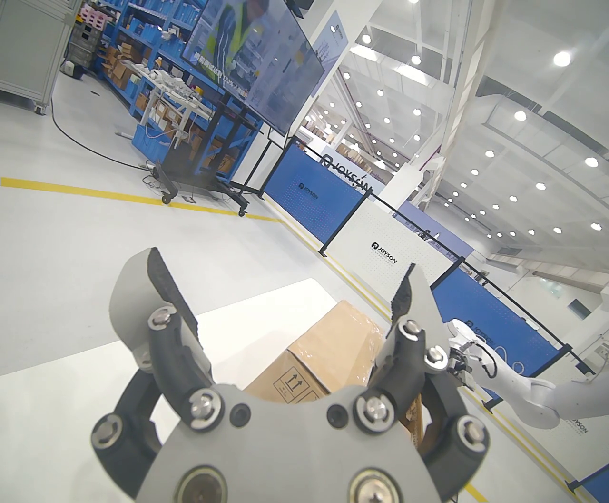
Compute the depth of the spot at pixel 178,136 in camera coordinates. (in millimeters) 2219 millimeters
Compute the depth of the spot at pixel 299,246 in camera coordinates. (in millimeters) 3137 millimeters
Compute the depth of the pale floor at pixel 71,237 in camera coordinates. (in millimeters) 1145 millimeters
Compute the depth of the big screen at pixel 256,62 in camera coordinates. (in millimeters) 1798 millimeters
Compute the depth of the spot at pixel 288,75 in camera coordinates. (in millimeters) 2094 millimeters
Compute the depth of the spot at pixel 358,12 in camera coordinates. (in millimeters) 2669 millimeters
